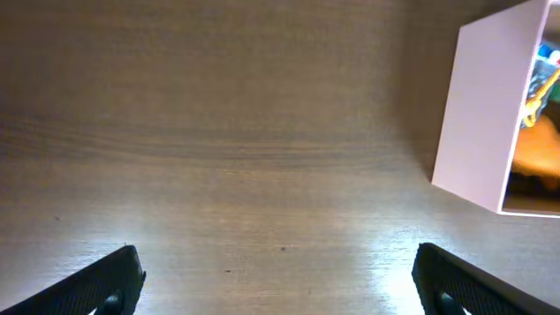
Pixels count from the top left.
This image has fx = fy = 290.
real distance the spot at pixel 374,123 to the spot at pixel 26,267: 45.2 cm
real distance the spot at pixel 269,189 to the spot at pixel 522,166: 27.6 cm
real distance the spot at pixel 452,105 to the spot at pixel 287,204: 22.3 cm
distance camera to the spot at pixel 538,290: 39.3 cm
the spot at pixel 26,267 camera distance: 34.4 cm
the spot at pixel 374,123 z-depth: 33.9 cm
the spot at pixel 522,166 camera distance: 30.2 cm
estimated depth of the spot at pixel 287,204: 35.0 cm
